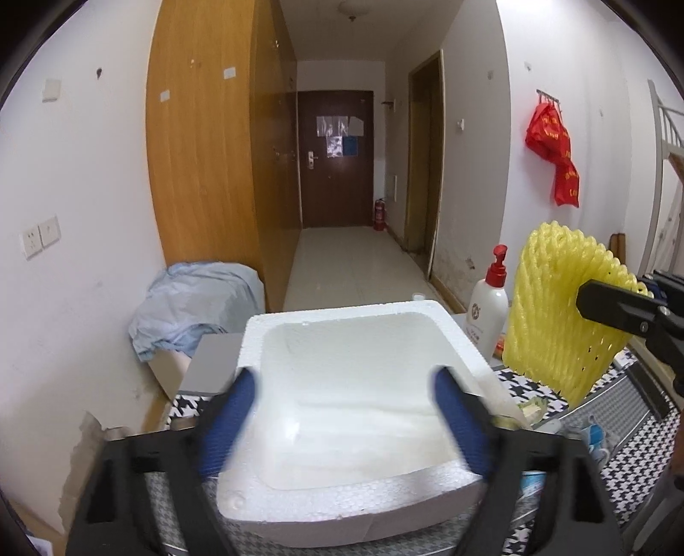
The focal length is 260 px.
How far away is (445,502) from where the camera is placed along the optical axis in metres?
0.108

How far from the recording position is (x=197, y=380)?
1.164ft

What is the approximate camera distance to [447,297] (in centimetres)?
190.4

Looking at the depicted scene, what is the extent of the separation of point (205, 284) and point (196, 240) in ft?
0.911

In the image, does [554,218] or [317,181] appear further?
[317,181]

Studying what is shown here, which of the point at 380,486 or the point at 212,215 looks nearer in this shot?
the point at 380,486

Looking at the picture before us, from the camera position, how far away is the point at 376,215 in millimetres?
3552

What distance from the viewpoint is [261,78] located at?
3.350 ft

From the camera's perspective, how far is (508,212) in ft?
3.771

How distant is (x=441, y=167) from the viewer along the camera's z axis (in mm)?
1766

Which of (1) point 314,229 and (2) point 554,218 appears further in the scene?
(1) point 314,229

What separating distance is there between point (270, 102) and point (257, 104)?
0.406 metres

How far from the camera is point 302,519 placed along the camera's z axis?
0.085 m

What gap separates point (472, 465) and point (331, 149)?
3.766m

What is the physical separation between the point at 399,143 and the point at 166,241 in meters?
2.606

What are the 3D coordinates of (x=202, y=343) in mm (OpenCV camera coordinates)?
(-263, 85, 435)

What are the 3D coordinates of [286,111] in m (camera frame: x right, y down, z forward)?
(-0.555, -1.779, 2.023)

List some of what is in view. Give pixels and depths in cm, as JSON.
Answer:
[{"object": "white foam box", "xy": [342, 492], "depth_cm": 9.8}]
